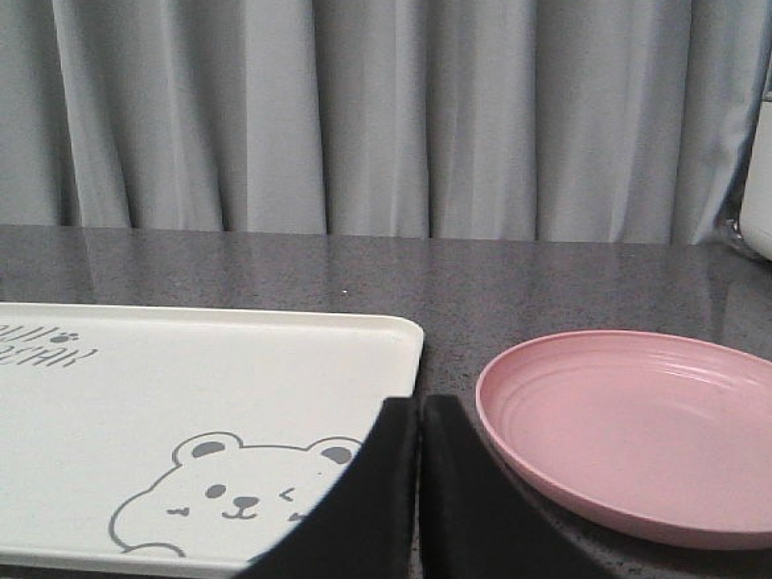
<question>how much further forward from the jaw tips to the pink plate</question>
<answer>Roughly 20 centimetres ahead of the tips.</answer>
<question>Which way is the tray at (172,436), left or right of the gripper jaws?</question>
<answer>Pretty sure it's left.</answer>
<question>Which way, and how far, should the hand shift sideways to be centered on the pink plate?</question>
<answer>That's 14 centimetres to the right.</answer>
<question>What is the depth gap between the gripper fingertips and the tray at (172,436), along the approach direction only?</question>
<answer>21 centimetres from the fingertips.</answer>
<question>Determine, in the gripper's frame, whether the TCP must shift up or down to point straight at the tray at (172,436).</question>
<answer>It's down in the gripper's frame.</answer>
